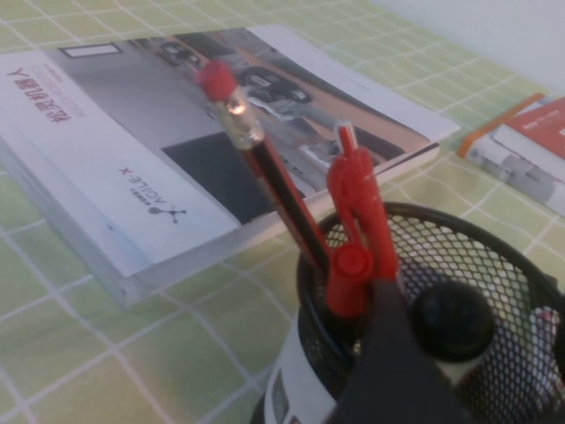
[INFO] depth of the point at column 164, row 274: 0.264 meters
[INFO] distance camera to the red pen at column 355, row 225: 0.178 meters
[INFO] closer to camera (the point at column 220, row 95 vs the point at column 452, row 90): the point at column 220, row 95
[INFO] the point at column 458, row 84 z distance from camera: 0.591 meters
[INFO] the point at column 464, row 234 or the point at column 180, row 322 nearer camera: the point at column 464, row 234
